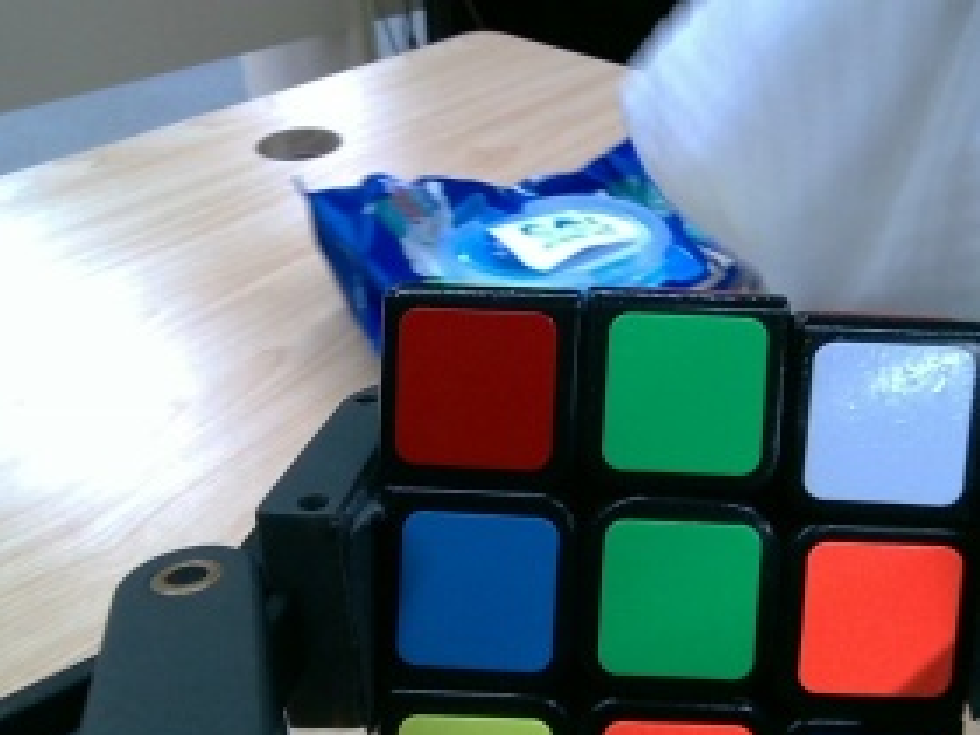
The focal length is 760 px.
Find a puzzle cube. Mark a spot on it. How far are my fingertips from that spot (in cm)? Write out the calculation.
Where the fingertips would meet: pixel (638, 463), depth ≈ 11.2 cm
Puzzle cube: pixel (680, 561), depth ≈ 7.7 cm
Forward = object depth - fingertip depth = 7.7 - 11.2 = -3.5 cm
Right of the fingertips ≈ 0.1 cm
Down from the fingertips ≈ 0.8 cm
Straight-line distance = √(forward² + right² + down²) = √((-3.5)² + 0.1² + 0.8²) = 3.6 cm
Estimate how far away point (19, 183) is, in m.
0.402
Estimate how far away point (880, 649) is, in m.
0.077
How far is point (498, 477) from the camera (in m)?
0.079
